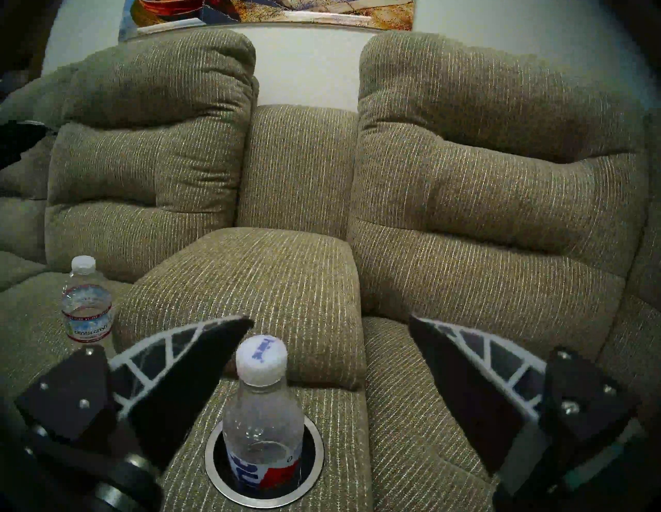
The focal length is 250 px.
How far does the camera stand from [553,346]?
0.40 metres

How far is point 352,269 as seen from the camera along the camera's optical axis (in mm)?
417

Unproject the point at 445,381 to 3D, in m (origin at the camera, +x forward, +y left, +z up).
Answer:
(0.082, -0.041, -0.045)

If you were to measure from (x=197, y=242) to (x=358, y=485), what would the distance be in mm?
421

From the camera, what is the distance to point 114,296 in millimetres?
499

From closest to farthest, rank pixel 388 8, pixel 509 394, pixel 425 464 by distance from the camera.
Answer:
pixel 509 394 → pixel 425 464 → pixel 388 8

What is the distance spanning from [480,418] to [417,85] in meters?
0.60

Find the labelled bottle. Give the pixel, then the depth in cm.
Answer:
[263, 422], 16.7 cm

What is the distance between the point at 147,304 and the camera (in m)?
0.28

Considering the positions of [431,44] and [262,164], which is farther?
[262,164]

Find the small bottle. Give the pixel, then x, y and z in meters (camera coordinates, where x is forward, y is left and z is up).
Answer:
[86, 304], at (0.231, 0.264, -0.058)

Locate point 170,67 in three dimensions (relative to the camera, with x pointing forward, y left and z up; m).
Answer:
(0.485, 0.357, 0.419)

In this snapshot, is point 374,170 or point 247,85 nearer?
point 374,170

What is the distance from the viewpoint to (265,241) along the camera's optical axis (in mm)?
454

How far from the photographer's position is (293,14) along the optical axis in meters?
0.76

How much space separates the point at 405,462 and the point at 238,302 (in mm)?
266

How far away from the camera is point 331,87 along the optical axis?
85.0cm

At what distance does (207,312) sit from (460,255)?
46.3cm

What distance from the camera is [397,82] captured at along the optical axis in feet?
1.66
